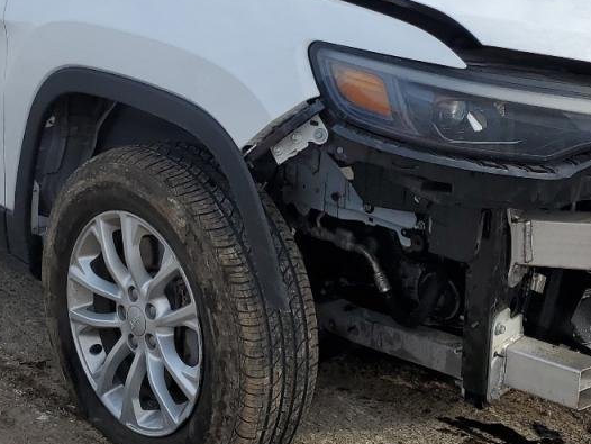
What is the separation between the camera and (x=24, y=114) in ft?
9.90

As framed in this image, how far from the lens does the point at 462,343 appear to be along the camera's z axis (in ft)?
8.70

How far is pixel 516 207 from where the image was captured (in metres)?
2.26

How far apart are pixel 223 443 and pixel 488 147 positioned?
0.95 metres

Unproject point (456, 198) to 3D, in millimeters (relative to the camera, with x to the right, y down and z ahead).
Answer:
(318, -48, 2272)

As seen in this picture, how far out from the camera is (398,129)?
7.41ft

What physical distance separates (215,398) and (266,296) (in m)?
0.29

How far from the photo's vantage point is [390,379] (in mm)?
3537

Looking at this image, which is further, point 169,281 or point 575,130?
point 169,281

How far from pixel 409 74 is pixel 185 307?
80 centimetres

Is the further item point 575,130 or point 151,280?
point 151,280

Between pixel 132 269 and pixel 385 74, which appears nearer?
pixel 385 74

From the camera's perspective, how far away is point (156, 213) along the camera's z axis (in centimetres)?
260

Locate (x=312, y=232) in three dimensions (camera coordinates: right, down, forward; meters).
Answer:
(0.04, 0.02, 2.75)

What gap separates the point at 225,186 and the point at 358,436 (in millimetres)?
933

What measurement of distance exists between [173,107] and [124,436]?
884 mm

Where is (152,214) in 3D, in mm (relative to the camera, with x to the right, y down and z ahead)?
(-332, -18, 2621)

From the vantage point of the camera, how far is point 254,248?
2.51 metres

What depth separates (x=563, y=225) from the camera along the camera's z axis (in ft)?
8.00

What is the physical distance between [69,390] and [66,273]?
0.38m

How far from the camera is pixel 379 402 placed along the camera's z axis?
3381mm
